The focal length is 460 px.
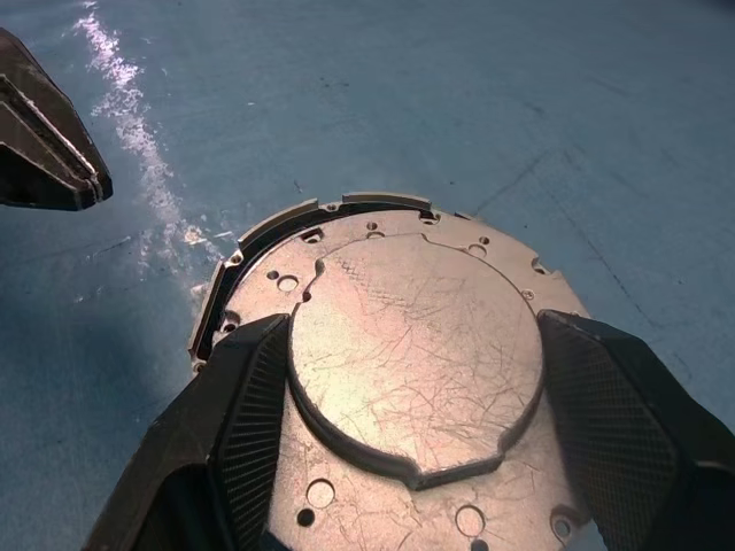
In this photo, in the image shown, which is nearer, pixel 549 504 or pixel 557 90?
pixel 549 504

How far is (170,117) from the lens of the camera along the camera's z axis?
226 millimetres

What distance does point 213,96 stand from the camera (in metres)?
0.240

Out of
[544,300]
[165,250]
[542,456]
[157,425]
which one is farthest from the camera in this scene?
[165,250]

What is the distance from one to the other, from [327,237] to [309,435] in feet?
0.179

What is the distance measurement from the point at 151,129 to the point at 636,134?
0.825 ft

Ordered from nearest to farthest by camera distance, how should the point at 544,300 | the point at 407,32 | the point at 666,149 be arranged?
1. the point at 544,300
2. the point at 666,149
3. the point at 407,32

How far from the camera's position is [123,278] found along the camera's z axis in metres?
0.163

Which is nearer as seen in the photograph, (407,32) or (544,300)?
(544,300)

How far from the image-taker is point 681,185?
21.6 cm

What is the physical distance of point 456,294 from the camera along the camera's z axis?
10.5 centimetres

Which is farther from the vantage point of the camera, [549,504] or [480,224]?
[480,224]

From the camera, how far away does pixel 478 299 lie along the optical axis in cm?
10.5

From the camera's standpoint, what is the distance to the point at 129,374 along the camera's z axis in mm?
141

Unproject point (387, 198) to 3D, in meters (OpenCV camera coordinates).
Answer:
(0.009, -0.027, 0.158)

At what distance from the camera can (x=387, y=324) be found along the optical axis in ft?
0.331

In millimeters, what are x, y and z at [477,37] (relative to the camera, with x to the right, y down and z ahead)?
(77, -159, 298)

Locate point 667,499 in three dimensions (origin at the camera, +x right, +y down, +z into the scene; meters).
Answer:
(0.042, 0.031, 0.061)

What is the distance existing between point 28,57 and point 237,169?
0.110 metres

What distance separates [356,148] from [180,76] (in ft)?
0.380

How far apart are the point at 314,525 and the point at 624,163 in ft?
0.735

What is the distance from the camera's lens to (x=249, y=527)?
2.83 inches
